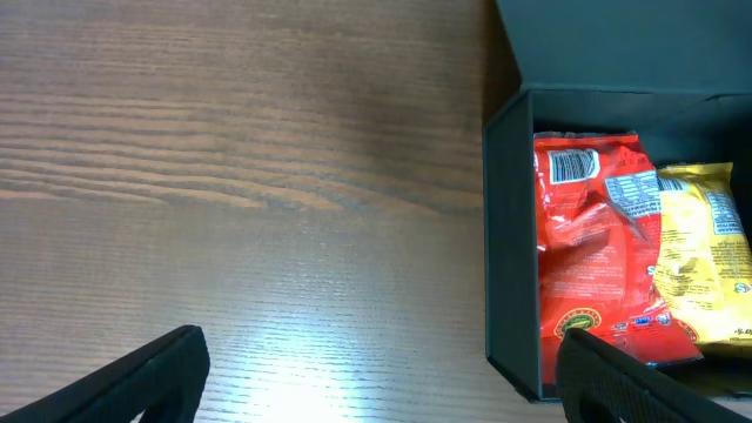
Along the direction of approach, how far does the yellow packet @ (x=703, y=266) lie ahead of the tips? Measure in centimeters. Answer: 14.2 centimeters
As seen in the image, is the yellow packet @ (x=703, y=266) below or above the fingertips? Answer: above
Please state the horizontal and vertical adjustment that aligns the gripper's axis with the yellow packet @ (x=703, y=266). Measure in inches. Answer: right: 8.6 inches, then down: 2.8 inches
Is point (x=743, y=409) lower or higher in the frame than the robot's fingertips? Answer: lower
